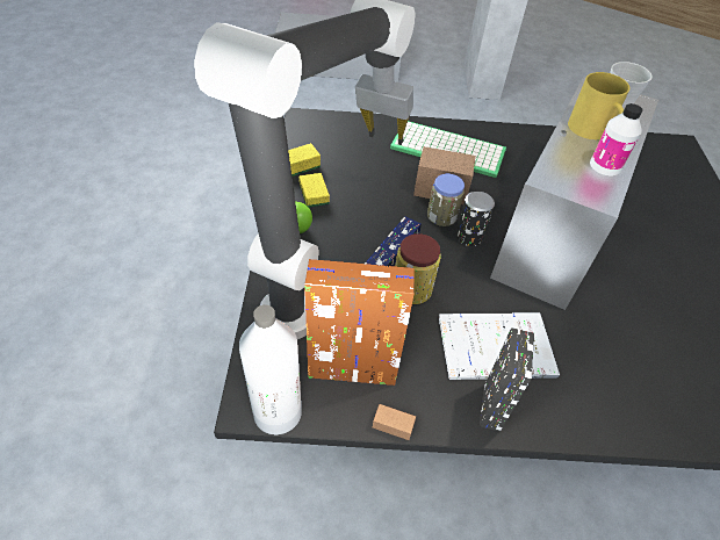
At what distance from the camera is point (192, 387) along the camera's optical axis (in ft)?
5.713

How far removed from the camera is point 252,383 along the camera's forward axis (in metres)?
0.859

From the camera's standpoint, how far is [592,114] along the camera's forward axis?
3.615 ft

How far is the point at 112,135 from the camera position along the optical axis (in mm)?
2539

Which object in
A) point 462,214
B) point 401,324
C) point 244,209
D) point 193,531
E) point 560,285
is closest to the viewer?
point 401,324

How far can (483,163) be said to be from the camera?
149.3 centimetres

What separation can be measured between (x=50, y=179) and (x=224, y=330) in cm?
112.2

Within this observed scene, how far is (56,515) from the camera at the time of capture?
4.848ft

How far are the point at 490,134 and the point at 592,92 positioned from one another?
1.763ft

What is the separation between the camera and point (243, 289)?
2002mm

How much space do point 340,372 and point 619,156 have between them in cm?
66.0

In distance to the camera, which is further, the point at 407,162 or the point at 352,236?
the point at 407,162

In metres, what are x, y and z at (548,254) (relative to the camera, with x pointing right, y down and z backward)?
(0.384, -0.031, -1.123)

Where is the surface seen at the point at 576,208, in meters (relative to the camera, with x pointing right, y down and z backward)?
(0.400, -0.114, -1.018)

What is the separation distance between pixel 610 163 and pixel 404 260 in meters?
0.430

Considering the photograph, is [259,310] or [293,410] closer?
[259,310]

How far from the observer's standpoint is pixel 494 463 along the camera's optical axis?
5.360ft
